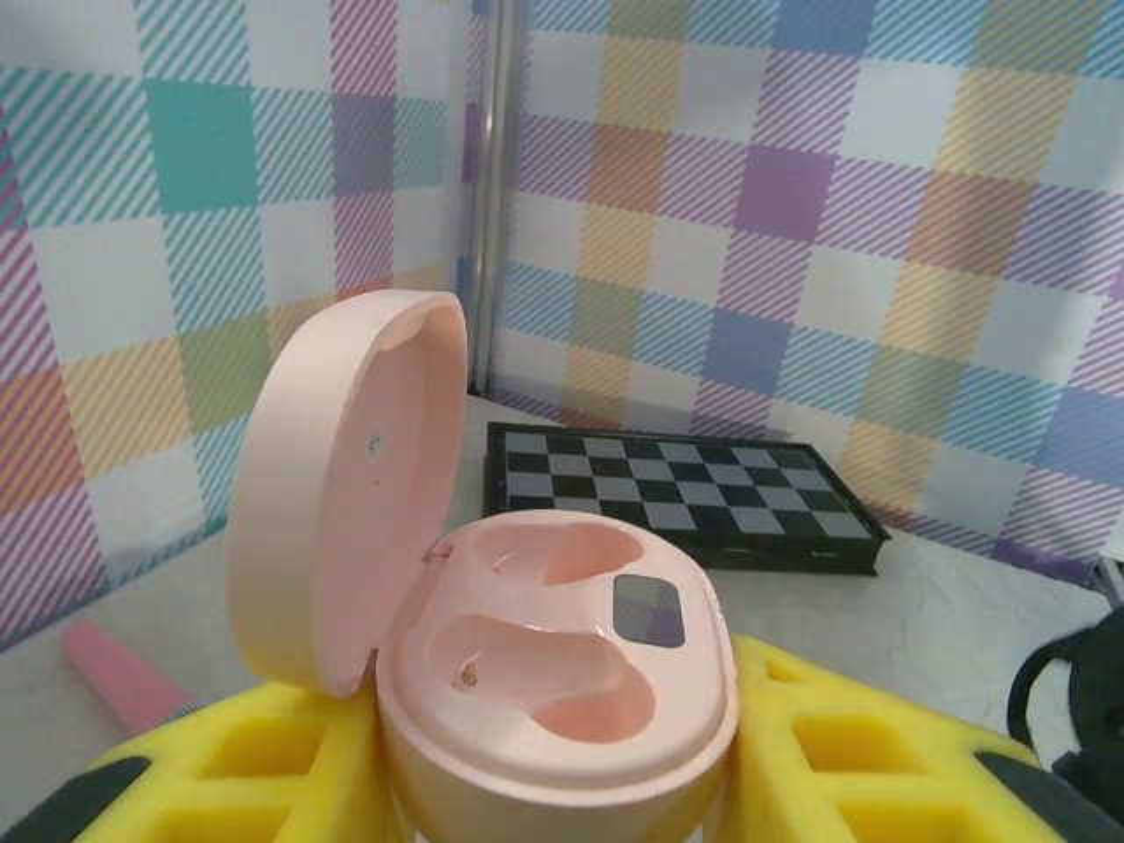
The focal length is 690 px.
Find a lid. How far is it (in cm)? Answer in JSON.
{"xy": [306, 580], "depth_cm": 5.4}
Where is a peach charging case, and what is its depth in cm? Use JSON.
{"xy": [552, 645], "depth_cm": 7.5}
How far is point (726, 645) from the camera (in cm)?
7.7
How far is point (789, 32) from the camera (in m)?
0.666
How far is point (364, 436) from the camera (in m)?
0.075
